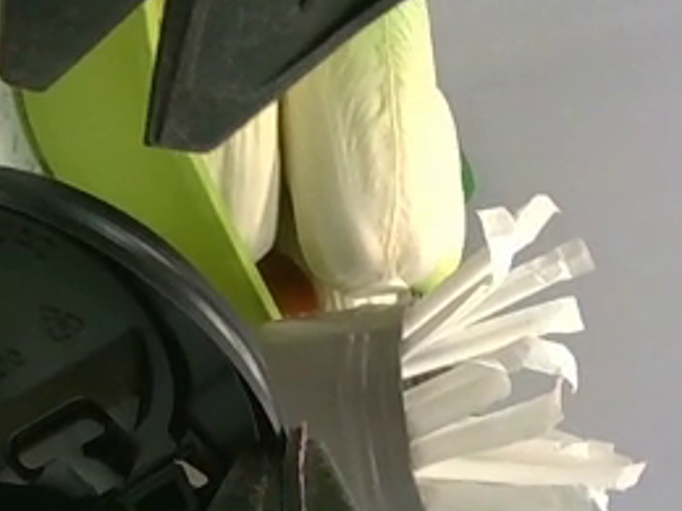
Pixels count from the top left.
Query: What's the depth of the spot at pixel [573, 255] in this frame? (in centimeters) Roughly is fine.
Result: 41
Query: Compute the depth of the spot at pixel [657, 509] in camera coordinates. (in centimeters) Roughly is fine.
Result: 68
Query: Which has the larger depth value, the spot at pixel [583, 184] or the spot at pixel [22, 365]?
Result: spot at pixel [583, 184]
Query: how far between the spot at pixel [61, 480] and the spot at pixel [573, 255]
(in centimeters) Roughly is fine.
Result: 29
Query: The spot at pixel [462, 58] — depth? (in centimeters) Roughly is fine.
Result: 76
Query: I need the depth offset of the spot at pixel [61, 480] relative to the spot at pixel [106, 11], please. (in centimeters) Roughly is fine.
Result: -10
